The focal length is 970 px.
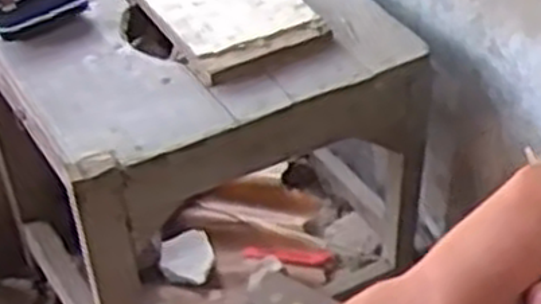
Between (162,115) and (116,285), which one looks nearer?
(162,115)

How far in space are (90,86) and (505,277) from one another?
793 millimetres

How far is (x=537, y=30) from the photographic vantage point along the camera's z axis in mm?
993

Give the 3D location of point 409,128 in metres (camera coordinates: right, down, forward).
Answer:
(0.160, -0.027, 1.104)

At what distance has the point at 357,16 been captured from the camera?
1144 mm

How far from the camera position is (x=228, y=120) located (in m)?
1.01

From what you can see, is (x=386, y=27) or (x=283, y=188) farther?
(x=283, y=188)

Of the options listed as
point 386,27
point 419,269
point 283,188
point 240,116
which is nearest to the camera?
point 419,269

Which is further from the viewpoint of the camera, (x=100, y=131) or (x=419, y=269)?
(x=100, y=131)

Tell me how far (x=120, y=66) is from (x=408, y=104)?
0.32 metres

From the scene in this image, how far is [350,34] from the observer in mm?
1105

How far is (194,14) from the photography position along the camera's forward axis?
1.14 meters

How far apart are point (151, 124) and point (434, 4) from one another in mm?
353

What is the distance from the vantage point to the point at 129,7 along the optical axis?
1170 mm

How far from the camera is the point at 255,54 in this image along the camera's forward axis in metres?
1.08

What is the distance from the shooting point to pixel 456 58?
1117 millimetres

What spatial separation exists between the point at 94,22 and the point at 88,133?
0.21 metres

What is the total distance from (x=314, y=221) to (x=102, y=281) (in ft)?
1.33

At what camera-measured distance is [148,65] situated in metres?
1.10

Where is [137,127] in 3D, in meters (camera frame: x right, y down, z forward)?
(-0.138, -0.026, 1.047)

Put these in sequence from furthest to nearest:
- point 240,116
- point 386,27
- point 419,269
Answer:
point 386,27 > point 240,116 > point 419,269

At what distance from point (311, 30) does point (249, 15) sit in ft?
0.24

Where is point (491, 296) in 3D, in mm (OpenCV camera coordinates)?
(85, 56, 367)
